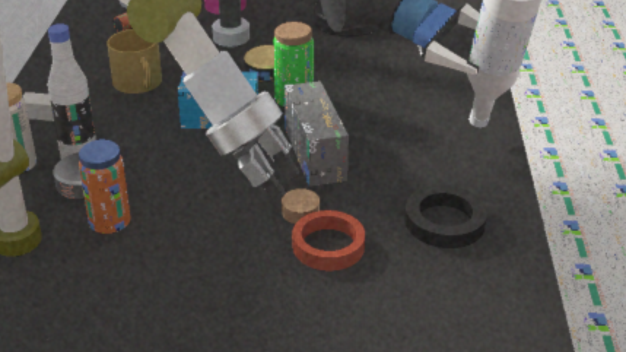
> quick check: pixel (428,67) or the bottle @ (69,95) closer to cam?
The bottle @ (69,95)
> Report the depth value at the cylinder @ (299,205).
About 1.3 m
> Is the gap between the camera and the jar @ (292,57) smaller than 1 m? Answer yes or no.
No
> Estimate, in the real 3D scene, the distance from the cylinder @ (299,205) to the jar @ (292,57).
About 0.3 m
> Say which is nearer to the lens: pixel (162,59) or pixel (368,250).
Pixel (368,250)
> How far are pixel (248,316) and the bottle @ (69,95) from each other?
About 0.5 m
> Relative to the camera, is pixel (248,316) nearer than pixel (477,85)? Answer yes or no.
Yes
